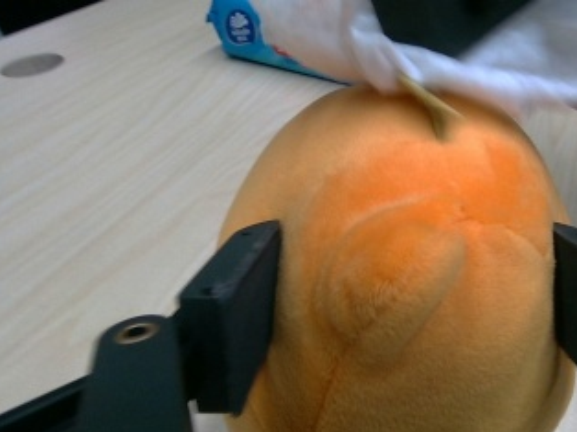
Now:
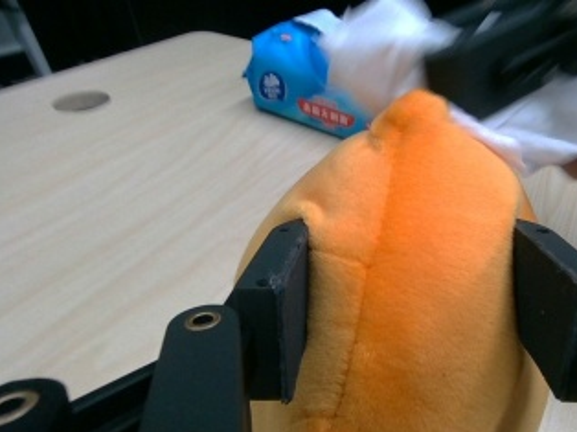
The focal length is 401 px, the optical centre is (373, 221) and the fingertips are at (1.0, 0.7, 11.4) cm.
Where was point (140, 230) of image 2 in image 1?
[109, 194]
